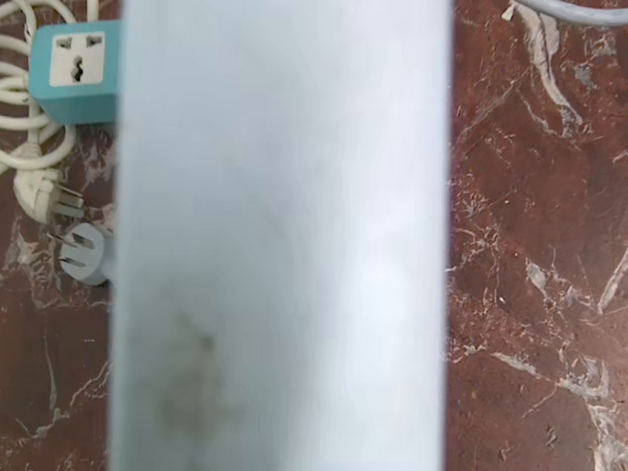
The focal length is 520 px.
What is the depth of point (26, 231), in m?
0.370
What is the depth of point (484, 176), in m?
0.294
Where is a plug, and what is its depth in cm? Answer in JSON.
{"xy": [84, 243], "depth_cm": 33.7}
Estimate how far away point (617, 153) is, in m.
0.278
